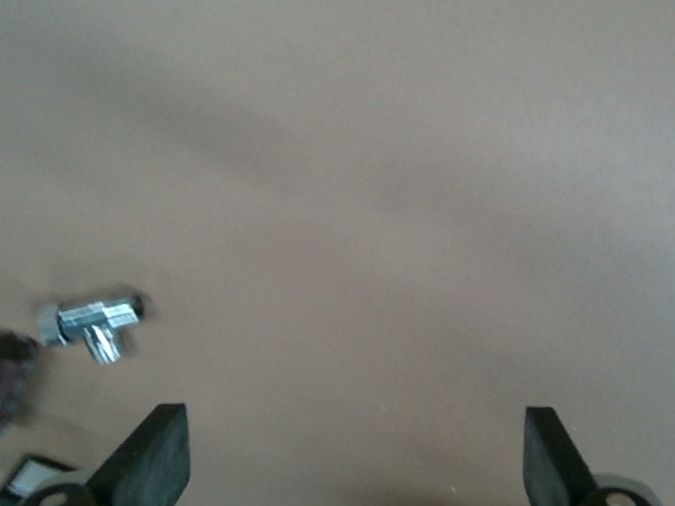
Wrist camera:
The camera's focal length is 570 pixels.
Which direction and how far sideways to align the fingertips with the small silver fitting at column 95, row 323? Tell me briefly.
Answer: My estimate is 17.1 centimeters to the left.
How far does the hand need to go straight ahead to be even with the small silver fitting at column 95, row 323? Tell me briefly.
Answer: About 18.0 centimeters.
